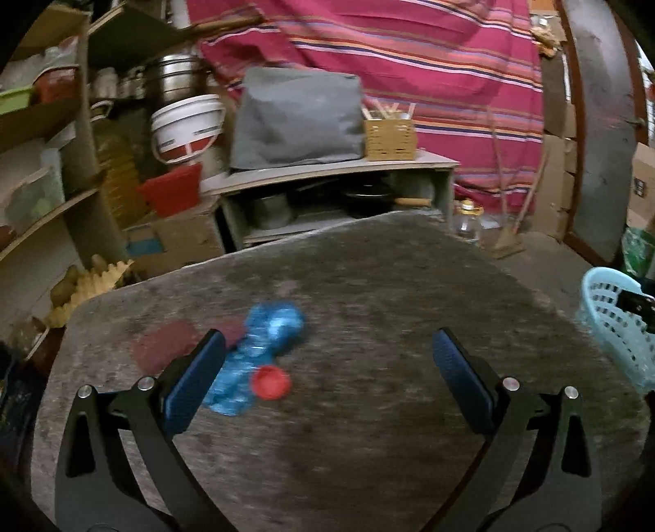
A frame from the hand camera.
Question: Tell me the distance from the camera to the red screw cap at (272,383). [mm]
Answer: 190 millimetres

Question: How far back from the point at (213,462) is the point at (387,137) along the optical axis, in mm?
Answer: 555 millimetres

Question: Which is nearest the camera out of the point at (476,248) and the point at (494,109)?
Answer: the point at (476,248)

